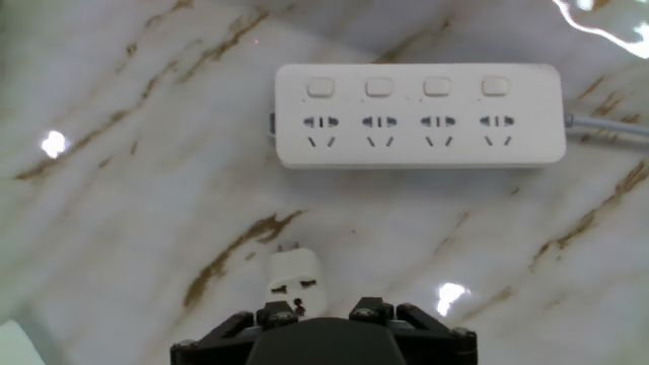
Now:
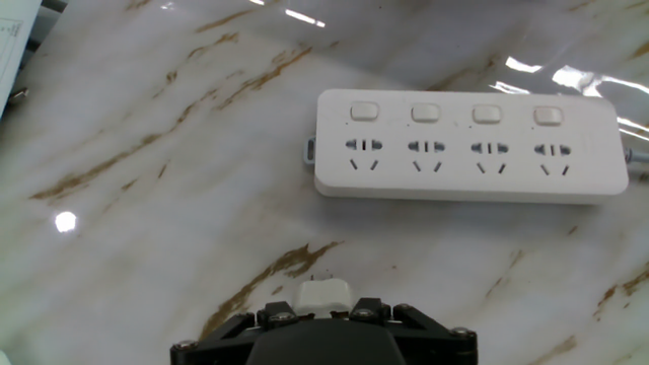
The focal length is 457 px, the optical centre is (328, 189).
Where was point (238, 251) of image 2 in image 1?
[211, 222]
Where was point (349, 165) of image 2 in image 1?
[307, 143]
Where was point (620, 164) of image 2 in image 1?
[559, 133]
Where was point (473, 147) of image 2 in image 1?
[422, 121]
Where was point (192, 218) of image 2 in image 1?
[165, 192]
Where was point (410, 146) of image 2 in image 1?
[364, 122]
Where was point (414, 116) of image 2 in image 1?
[368, 91]
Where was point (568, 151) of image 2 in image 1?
[511, 121]
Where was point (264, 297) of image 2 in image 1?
[239, 262]
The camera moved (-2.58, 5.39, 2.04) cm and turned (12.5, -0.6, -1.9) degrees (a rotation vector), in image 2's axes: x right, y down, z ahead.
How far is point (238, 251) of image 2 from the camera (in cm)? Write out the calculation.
In image 1: (211, 222)
Lens distortion: small
Without the rotation = (211, 222) rotated by (-12.5, 0.6, 1.9) degrees = (209, 321)
Disparity in y = 321 − 251 = 70 px
Pixels from centre = 321 − 189 = 132 px
Depth = (focal length × move down − pixels from centre × move ahead) ÷ disparity = (457 × 5.39 − 132 × 2.04) ÷ 70 = (2463.23 − 269.28) ÷ 70 = 2193.95 ÷ 70 = 31.3 cm
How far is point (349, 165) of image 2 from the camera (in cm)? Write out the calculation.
In image 1: (307, 143)
Lens distortion: small
Without the rotation = (307, 143) rotated by (-12.5, 0.6, 1.9) degrees = (312, 242)
Disparity in y = 242 − 165 = 77 px
Pixels from centre = 242 − 189 = 53 px
Depth = (focal length × move down − pixels from centre × move ahead) ÷ disparity = (457 × 5.39 − 53 × 2.04) ÷ 77 = (2463.23 − 108.12) ÷ 77 = 2355.11 ÷ 77 = 30.6 cm
